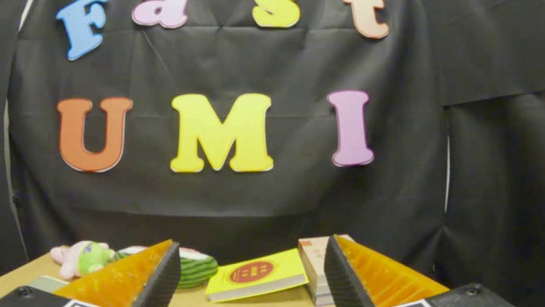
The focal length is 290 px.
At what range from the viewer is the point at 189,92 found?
3.350 feet

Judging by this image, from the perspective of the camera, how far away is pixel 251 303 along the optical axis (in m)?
0.661

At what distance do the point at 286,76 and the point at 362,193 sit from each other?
59.2 centimetres

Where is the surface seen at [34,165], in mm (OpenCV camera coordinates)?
(-968, 78, 888)

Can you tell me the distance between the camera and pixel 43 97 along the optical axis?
3.058 ft

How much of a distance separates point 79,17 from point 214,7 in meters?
0.670

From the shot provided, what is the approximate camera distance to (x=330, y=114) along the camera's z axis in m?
1.056

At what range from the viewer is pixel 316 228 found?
1.032 metres

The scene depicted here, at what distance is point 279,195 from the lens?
1.011 meters

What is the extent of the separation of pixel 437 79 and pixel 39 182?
1.751m

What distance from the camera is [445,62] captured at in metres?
1.024

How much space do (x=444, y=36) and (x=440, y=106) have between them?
0.361 m

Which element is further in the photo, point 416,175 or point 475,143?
point 416,175

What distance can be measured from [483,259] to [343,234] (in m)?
0.592

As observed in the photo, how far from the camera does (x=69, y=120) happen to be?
951 millimetres

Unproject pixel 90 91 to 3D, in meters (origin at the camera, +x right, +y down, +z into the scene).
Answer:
(-0.732, -0.277, 0.977)

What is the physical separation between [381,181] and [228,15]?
3.231ft

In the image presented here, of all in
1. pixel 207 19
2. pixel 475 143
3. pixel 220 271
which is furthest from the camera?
pixel 207 19

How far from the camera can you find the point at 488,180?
0.841 meters

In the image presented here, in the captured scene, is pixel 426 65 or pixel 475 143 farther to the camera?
pixel 426 65

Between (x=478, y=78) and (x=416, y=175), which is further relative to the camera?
(x=416, y=175)

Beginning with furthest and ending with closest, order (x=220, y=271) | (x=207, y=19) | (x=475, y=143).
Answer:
(x=207, y=19)
(x=475, y=143)
(x=220, y=271)

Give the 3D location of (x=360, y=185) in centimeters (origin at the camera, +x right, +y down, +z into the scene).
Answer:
(34.0, 14.2, 107.1)
